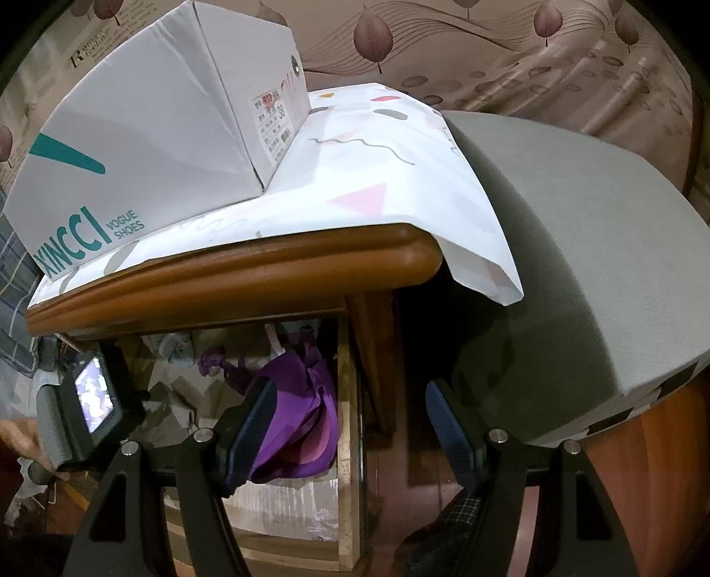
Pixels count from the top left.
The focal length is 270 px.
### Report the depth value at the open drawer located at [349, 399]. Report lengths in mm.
~207 mm.

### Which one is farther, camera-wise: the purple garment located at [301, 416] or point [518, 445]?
The purple garment located at [301, 416].

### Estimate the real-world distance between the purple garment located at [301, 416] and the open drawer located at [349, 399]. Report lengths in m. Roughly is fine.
~0.04 m.

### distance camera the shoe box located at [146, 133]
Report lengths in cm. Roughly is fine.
~8 cm.

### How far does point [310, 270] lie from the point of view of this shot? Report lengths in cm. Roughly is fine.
~10 cm.

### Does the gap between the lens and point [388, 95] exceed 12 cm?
Yes.

